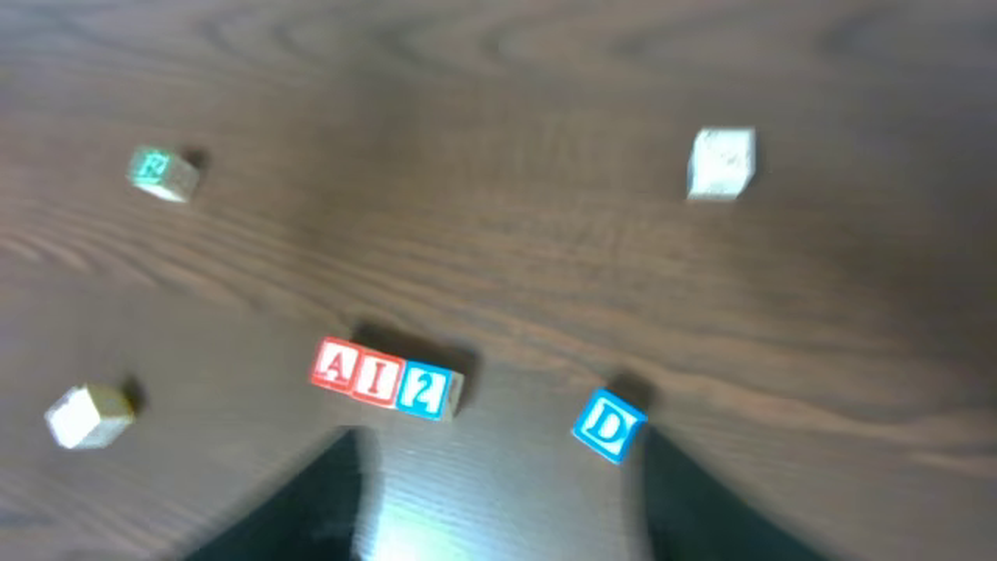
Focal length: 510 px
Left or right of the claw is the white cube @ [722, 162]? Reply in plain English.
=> The lateral correction needed for the white cube @ [722, 162] is to the right.
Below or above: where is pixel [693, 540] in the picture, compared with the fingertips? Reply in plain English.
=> In the picture, pixel [693, 540] is below the fingertips.
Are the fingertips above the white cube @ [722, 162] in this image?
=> No.
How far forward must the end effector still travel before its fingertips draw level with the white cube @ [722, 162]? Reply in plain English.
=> The along-axis distance from the fingertips to the white cube @ [722, 162] works out to 9.1 inches.
